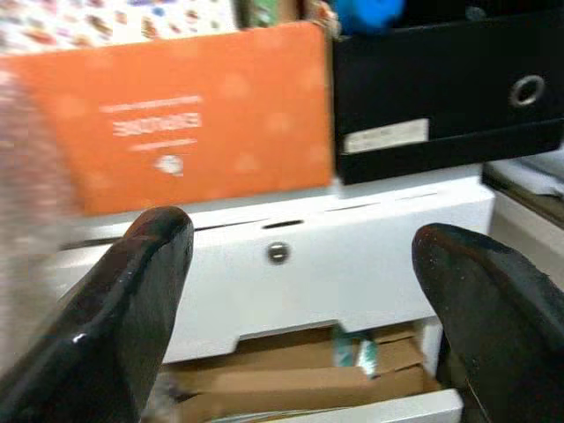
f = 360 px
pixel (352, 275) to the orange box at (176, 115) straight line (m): 0.22
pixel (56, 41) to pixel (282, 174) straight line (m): 0.20
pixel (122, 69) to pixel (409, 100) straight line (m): 0.22
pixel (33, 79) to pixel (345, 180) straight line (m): 0.25
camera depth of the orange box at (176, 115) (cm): 28
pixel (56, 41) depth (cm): 26
